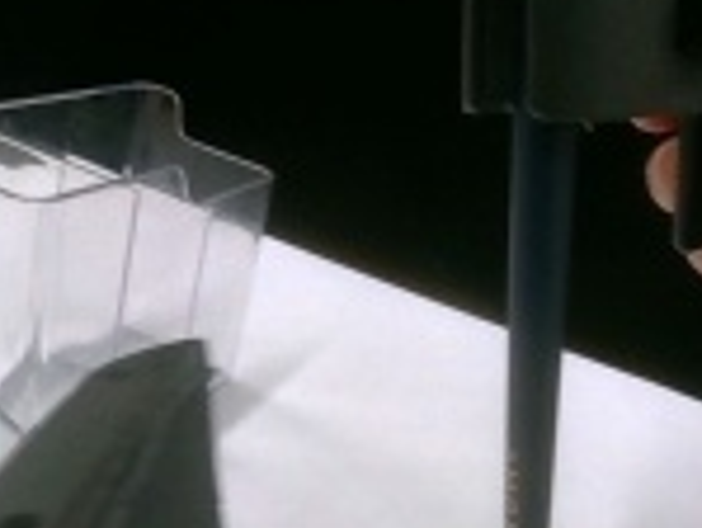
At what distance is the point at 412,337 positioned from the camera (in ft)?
1.551

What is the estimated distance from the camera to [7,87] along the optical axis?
129.3 cm

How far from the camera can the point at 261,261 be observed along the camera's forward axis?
1.690 feet

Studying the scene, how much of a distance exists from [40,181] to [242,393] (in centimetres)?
11.4

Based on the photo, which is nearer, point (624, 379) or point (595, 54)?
point (595, 54)

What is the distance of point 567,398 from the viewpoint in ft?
1.468

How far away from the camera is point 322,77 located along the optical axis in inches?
40.30

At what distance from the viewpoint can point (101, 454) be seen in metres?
0.080

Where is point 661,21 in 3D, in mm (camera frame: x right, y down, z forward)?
(35, -27, 114)

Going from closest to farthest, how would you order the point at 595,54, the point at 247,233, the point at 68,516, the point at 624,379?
the point at 68,516 < the point at 595,54 < the point at 247,233 < the point at 624,379

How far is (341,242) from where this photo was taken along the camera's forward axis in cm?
105.7

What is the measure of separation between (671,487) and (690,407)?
0.080 metres

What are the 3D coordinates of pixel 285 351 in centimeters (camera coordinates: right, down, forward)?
(-2.7, 3.7, 43.3)

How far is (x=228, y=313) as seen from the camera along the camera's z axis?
0.376 meters

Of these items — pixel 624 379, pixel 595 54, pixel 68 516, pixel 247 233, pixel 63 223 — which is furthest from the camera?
pixel 624 379

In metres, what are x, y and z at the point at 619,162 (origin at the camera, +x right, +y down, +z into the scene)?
(0.225, -0.084, 0.848)

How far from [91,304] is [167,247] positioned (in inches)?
1.30

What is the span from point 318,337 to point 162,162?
116mm

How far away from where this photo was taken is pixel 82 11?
1.191 meters

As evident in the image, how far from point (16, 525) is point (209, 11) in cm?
105.9

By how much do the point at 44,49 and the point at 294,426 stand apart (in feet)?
3.181
